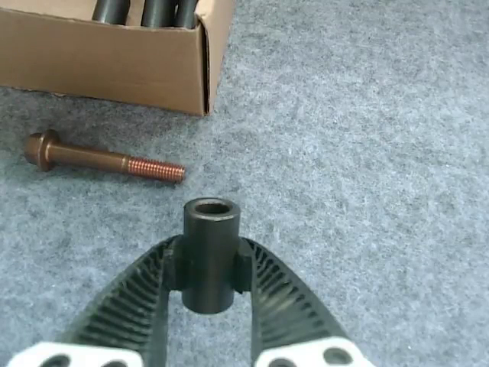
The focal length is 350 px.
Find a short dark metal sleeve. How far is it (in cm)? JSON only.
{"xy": [111, 11], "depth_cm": 18.6}
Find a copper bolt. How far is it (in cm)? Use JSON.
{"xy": [44, 151], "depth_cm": 16.0}
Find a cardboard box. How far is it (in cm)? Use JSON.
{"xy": [56, 51], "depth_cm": 15.0}
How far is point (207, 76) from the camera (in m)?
0.16
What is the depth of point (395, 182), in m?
0.18
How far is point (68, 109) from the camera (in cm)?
18.2
